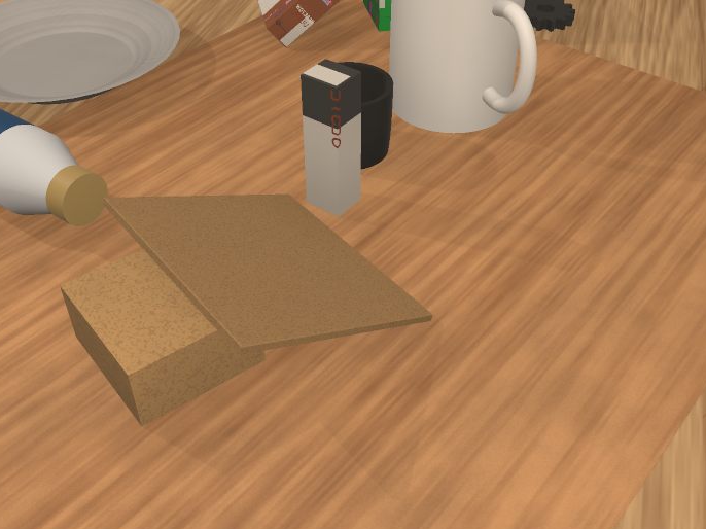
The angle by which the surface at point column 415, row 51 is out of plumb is 0°.
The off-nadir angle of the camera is 49°.
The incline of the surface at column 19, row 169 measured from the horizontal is 47°.
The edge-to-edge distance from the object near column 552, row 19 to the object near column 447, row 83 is 8.8 cm.
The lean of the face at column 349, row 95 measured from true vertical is 0°.
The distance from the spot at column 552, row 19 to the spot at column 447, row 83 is 17.7 cm.
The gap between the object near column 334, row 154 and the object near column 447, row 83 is 8.5 cm.
